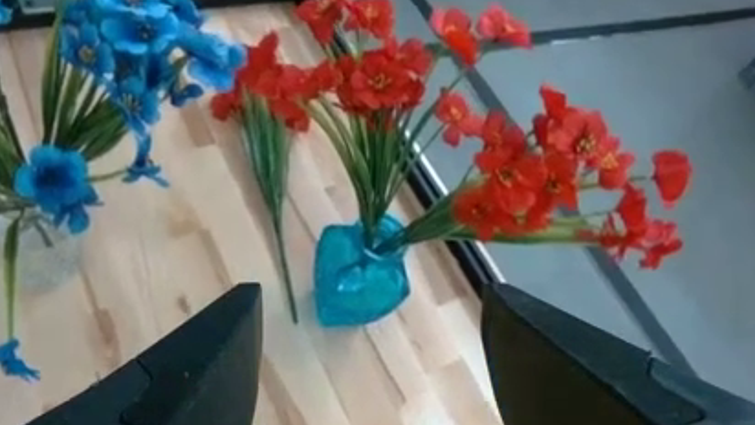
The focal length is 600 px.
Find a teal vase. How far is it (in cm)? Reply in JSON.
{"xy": [358, 277], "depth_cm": 48.0}
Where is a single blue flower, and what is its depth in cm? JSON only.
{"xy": [8, 359], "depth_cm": 29.7}
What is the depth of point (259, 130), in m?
0.625
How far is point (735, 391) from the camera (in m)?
1.683
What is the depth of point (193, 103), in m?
0.653
